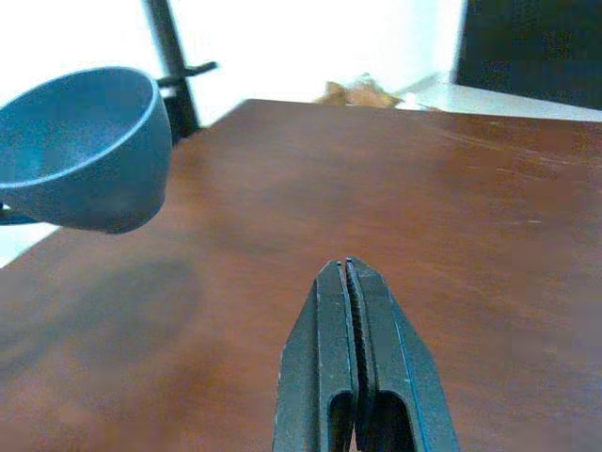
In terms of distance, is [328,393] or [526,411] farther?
[526,411]

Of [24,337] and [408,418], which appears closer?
[408,418]

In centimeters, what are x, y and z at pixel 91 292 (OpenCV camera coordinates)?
(-16.9, 5.8, 30.8)

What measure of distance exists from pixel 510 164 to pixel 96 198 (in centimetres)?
37.8

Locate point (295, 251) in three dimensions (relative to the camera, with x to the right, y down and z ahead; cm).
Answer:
(-0.4, 2.6, 31.6)

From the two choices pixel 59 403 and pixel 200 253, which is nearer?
pixel 59 403

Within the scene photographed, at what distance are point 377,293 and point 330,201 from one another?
28.7cm

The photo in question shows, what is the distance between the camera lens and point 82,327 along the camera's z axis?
0.280m

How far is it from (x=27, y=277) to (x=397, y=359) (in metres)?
0.365

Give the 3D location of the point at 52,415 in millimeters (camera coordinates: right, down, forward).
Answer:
(-145, 114, 224)

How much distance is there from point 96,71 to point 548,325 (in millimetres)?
317

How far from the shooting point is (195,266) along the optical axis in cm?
31.7

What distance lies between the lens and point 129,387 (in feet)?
0.762

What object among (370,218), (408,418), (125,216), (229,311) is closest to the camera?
(408,418)

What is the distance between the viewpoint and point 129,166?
174 millimetres

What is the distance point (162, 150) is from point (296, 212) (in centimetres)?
18.2

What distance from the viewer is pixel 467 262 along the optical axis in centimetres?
28.7

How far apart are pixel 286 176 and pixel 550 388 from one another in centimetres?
29.2

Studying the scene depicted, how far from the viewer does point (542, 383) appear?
0.208 metres

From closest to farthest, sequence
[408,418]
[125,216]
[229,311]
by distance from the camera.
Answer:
[408,418], [125,216], [229,311]

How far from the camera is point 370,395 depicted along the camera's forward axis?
6.7 centimetres

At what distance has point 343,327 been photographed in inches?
3.02

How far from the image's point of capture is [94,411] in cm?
22.3
